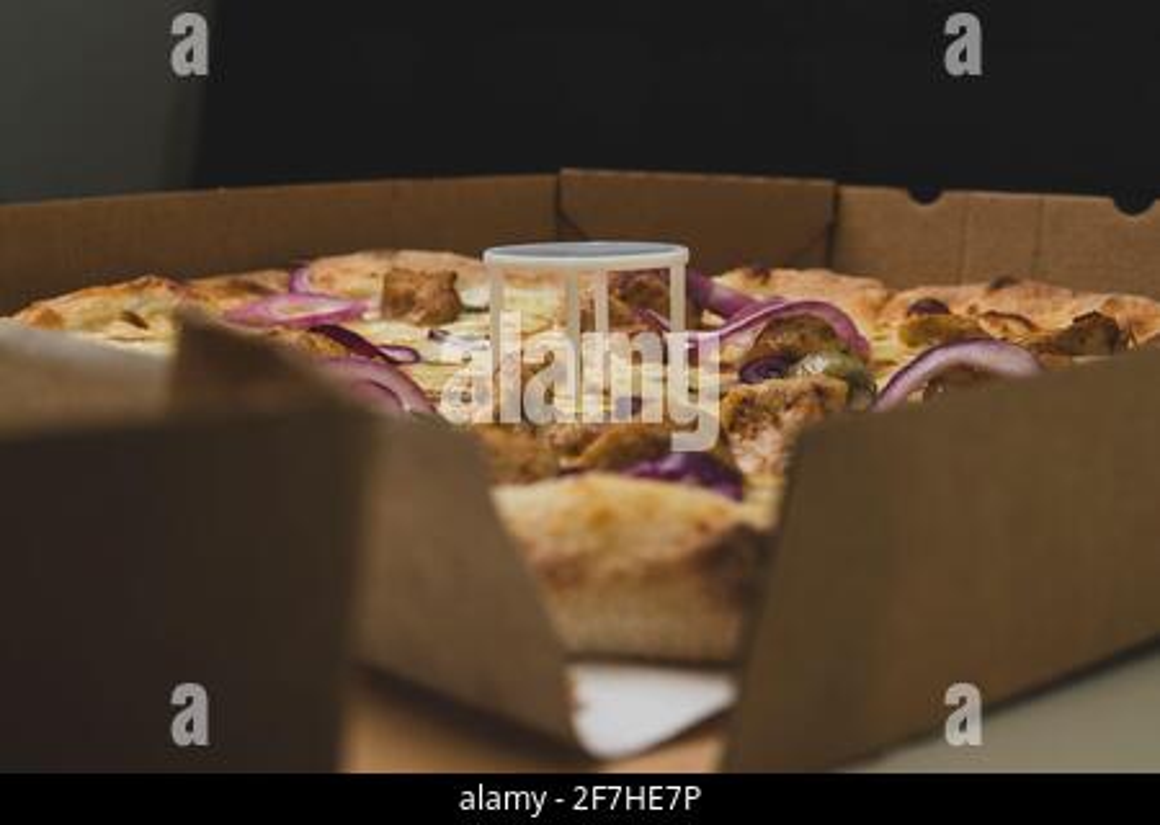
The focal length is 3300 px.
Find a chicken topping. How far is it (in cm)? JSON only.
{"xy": [777, 416], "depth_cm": 58.8}
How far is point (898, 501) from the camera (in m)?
0.43
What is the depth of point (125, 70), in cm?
90.9
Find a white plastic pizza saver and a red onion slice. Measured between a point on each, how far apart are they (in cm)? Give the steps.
White plastic pizza saver: pixel (589, 271), depth ~ 69.7 cm
Red onion slice: pixel (769, 315), depth ~ 70.6 cm
Gap across the image ~ 4.0 cm
Depth gap = 70.6 - 69.7 = 0.9 cm
Distance = sqrt(gap across the image**2 + depth gap**2) = sqrt(4.0**2 + 0.9**2) = 4.1 cm
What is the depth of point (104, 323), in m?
0.70
